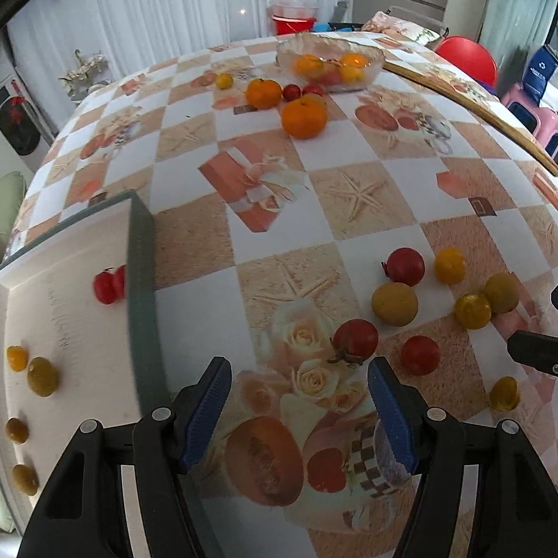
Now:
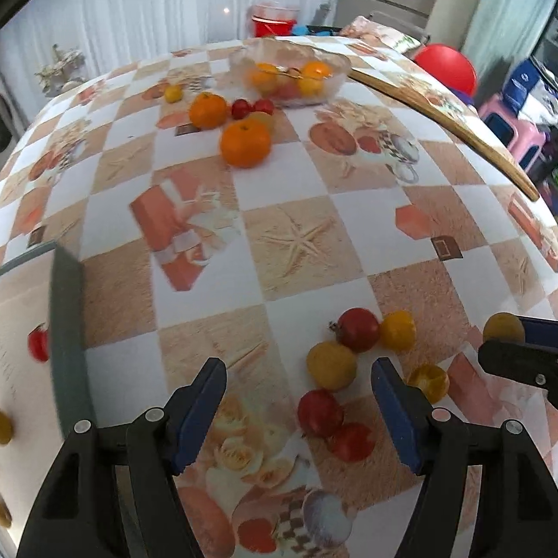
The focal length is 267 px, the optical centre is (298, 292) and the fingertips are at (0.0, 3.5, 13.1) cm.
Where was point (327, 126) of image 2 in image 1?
[370, 108]
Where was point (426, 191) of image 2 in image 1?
[460, 161]
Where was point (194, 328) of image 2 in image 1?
[272, 262]
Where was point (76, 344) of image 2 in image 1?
[148, 285]
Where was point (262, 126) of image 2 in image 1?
[318, 104]
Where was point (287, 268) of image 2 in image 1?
[352, 215]
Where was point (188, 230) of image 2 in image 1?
[260, 185]
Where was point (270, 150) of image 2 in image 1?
[325, 125]
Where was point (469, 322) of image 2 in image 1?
[507, 268]
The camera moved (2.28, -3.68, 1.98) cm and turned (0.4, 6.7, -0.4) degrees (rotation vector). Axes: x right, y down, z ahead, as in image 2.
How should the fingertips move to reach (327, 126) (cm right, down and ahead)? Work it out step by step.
Match in image 1: (370, 108)
Lens distortion: too large to triangulate
Estimated depth ≈ 21.6 cm
Right of the camera ≈ 2.7 cm
Down from the camera ≈ -15.7 cm
From the fingertips = (right, down, depth) - fingertips = (2.7, -15.7, 21.6) - (0.0, 3.5, 13.1) = (2.7, -19.2, 8.5) cm
Is that point where the fingertips would close? no
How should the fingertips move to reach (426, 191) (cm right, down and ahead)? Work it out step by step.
Match in image 1: (460, 161)
Lens distortion: too large to triangulate
Estimated depth ≈ 19.7 cm
Right of the camera ≈ 10.8 cm
Down from the camera ≈ -8.6 cm
From the fingertips = (right, down, depth) - fingertips = (10.8, -8.6, 19.7) - (0.0, 3.5, 13.1) = (10.8, -12.1, 6.6) cm
Is that point where the fingertips would close? no
